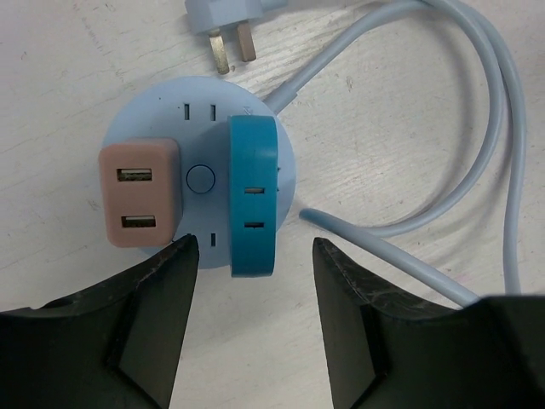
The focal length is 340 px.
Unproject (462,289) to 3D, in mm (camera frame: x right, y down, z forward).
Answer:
(146, 61, 246)

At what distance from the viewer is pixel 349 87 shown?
200 mm

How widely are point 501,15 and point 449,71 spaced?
0.147ft

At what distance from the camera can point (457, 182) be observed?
227 millimetres

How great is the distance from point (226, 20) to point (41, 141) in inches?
4.71

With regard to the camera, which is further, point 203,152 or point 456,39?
point 456,39

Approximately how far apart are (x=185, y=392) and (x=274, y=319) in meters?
0.083

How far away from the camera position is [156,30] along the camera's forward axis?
177 millimetres

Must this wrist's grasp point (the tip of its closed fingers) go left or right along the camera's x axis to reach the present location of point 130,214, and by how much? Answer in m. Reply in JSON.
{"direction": "left", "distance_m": 0.046}

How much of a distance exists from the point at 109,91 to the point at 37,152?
5.3 cm

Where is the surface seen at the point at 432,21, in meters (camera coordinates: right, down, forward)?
(0.099, -0.111, 0.197)

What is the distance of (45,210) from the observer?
0.191m

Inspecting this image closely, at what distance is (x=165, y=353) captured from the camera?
106mm

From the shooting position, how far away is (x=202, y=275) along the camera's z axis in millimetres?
215

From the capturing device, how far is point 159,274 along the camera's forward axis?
0.101 m

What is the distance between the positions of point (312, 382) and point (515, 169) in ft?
0.692

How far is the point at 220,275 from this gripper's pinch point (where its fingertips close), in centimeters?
7.7

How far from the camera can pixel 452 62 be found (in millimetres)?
205

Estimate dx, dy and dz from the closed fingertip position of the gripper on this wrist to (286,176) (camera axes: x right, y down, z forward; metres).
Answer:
(0.016, -0.034, 0.034)

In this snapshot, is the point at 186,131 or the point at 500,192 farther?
the point at 500,192

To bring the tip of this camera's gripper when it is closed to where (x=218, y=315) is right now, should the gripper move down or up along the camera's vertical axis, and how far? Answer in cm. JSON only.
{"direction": "down", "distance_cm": 5.6}

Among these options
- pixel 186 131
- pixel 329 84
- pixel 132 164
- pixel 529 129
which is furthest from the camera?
pixel 529 129

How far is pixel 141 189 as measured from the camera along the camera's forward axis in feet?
0.410

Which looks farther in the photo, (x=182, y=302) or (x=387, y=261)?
(x=387, y=261)

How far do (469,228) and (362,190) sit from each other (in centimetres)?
8.9

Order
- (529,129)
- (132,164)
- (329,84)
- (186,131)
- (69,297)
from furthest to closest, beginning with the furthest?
(529,129) > (329,84) > (186,131) > (132,164) > (69,297)

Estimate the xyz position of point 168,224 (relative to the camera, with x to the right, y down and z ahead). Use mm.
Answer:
(-38, 7, 131)
